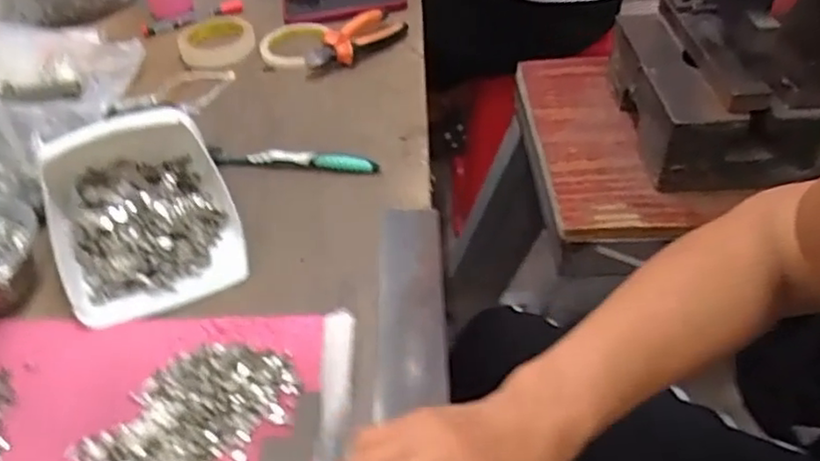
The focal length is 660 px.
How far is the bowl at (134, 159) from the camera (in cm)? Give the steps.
Edges: (106, 118), (170, 311)
Actual size across the view: about 17.6 cm
Size in pixels = sqrt((170 - 106)^2 + (311 - 118)^2) = 203 px
Distance = focal length * actual size / size in pixels = 660 * 17.6 / 203 = 57.2 cm
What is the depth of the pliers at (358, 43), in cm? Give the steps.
Edges: (307, 62), (406, 21)
Actual size across the view: about 13.1 cm
Size in pixels = sqrt((406 - 307)^2 + (62 - 21)^2) = 107 px
Distance = focal length * actual size / size in pixels = 660 * 13.1 / 107 = 80.8 cm
